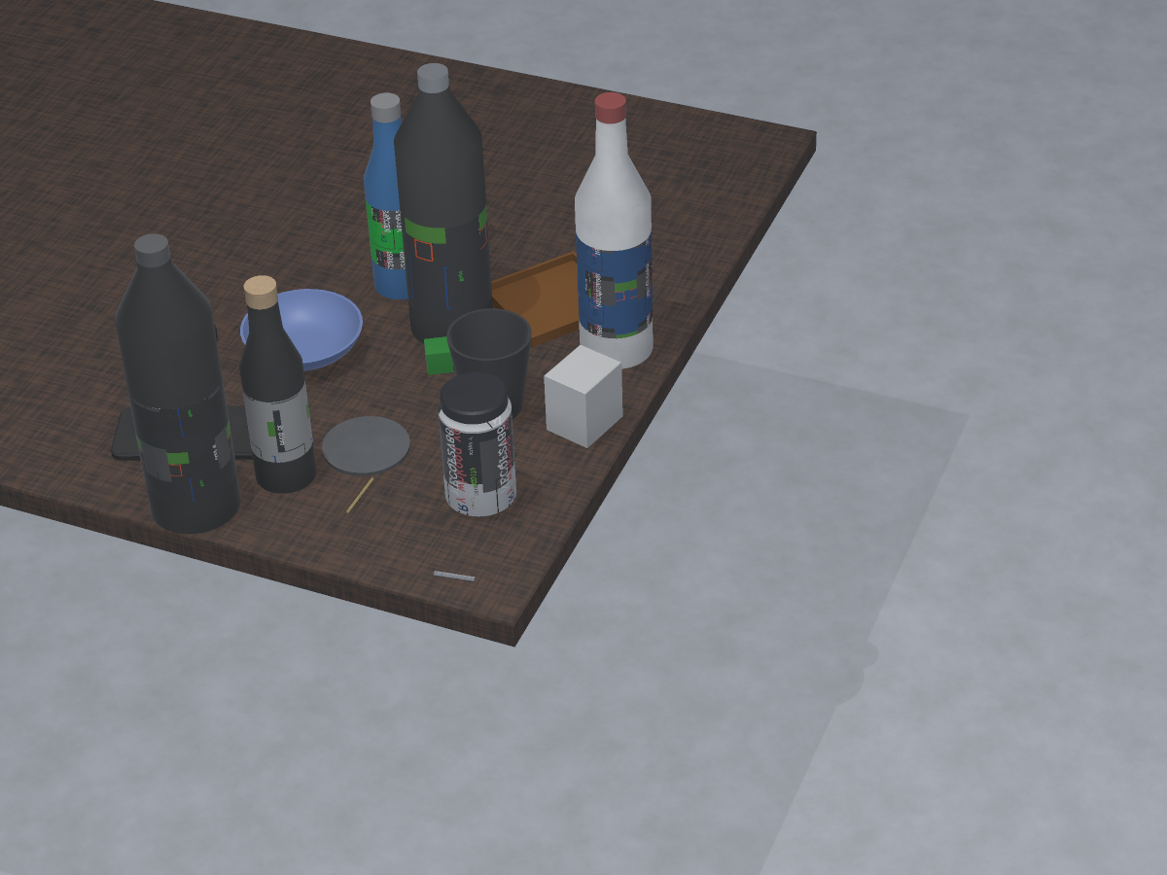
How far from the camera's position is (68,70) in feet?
10.03

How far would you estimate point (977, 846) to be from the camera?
291.5 centimetres

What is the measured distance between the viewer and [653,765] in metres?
3.03

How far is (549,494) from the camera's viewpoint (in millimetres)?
2434

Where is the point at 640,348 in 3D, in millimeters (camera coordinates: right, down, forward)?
(58, -91, 2574)

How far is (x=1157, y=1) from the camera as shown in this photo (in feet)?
14.30

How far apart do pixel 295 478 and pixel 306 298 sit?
0.28 meters

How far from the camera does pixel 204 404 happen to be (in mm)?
2318

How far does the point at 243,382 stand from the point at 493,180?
0.58 metres

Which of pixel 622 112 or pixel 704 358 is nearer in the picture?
pixel 622 112

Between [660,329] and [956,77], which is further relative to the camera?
[956,77]

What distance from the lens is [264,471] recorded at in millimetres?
2434

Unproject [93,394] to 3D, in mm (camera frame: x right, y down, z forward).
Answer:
(-503, -44, 2573)

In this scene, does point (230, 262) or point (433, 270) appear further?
point (230, 262)

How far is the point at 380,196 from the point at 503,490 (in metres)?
0.39

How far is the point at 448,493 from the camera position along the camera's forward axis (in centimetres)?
240.6

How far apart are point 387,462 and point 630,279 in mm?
305
